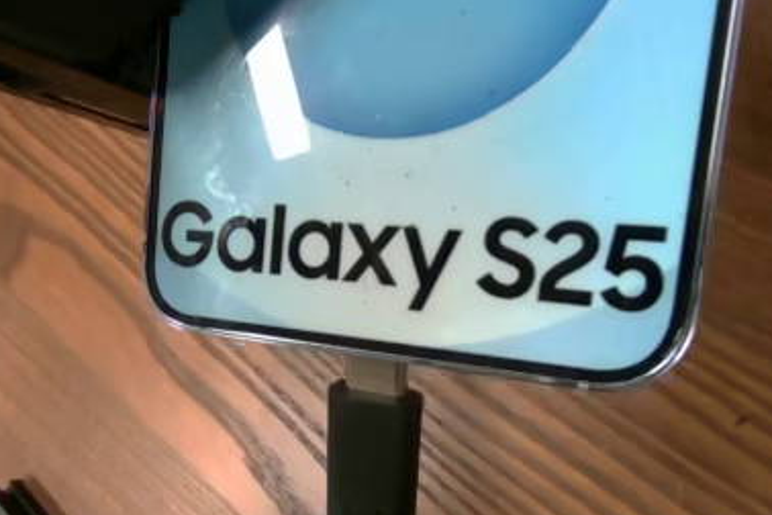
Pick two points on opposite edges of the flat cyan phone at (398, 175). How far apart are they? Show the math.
Real span: about 7.0 cm
Edges: (152, 165), (713, 188)
Span in the image = sqrt((713 - 152)^2 + (188 - 165)^2) = 561 px
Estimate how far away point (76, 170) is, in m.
0.334
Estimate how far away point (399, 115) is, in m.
0.077
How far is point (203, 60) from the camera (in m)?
0.088
